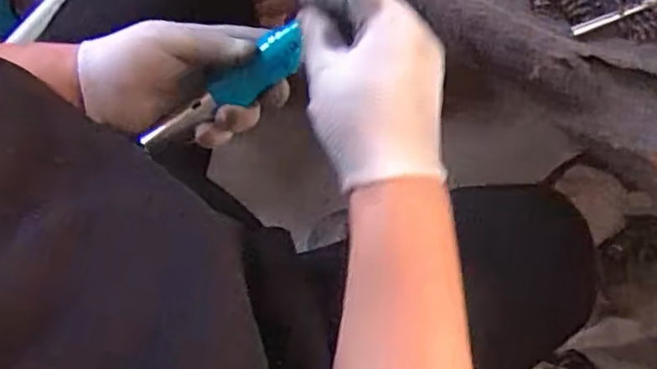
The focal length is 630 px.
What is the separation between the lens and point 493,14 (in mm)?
413

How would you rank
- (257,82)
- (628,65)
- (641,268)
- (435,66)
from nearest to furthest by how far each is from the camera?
(435,66), (628,65), (257,82), (641,268)

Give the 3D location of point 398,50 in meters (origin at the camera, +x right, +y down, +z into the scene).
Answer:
(0.035, -0.068, 0.320)

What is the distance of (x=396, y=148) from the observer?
313mm

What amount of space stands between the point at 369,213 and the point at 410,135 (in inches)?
1.74

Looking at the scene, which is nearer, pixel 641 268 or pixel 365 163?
pixel 365 163

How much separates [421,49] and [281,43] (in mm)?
128

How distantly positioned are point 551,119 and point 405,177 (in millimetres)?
155

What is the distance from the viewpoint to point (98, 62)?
1.373ft

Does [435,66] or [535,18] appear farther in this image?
[535,18]

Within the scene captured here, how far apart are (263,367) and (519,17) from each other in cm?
28.0

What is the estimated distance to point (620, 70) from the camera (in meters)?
0.390

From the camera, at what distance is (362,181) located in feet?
1.042

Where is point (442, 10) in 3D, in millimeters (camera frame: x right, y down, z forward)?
(76, -116, 421)

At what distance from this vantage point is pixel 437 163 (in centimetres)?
32.5

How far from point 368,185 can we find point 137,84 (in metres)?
0.186

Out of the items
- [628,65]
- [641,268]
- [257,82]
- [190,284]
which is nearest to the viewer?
[190,284]

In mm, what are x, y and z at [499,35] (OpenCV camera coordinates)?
(111, -96, 409)

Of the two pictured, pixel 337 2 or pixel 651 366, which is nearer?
pixel 337 2

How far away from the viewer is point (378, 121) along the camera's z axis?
0.311 metres

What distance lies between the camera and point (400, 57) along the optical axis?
0.319m

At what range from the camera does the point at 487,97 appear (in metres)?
0.430

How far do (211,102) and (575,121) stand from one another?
241 millimetres
